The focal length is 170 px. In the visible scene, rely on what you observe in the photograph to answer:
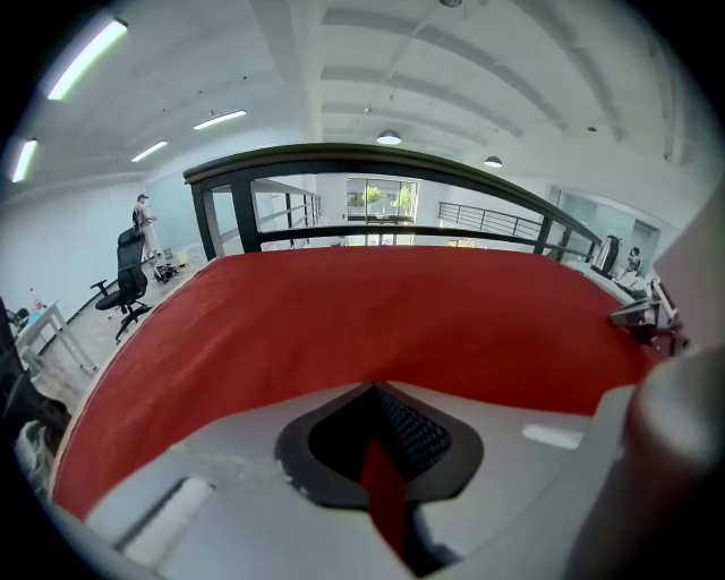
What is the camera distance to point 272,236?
1.533 feet

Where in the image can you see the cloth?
[397,317]

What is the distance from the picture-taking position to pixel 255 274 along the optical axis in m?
0.27

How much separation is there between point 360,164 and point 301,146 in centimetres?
16.2

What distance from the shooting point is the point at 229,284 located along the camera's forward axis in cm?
23.2

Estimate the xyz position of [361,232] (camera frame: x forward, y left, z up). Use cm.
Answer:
(52.6, 2.3, 20.3)

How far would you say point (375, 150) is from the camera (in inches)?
14.92

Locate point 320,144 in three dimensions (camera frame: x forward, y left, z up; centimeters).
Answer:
(34.7, 12.6, 39.1)

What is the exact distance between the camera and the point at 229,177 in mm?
332

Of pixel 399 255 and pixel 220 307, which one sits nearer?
pixel 220 307

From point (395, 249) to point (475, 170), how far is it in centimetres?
43.8

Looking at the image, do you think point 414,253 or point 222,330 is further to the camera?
point 414,253

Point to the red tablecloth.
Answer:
(385, 499)

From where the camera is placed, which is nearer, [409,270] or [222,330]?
[222,330]

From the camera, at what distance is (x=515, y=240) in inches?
26.72

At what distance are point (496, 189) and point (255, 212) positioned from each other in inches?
32.98

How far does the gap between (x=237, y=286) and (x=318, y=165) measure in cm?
36.7

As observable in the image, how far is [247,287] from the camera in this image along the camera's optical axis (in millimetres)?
228

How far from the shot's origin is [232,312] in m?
0.18
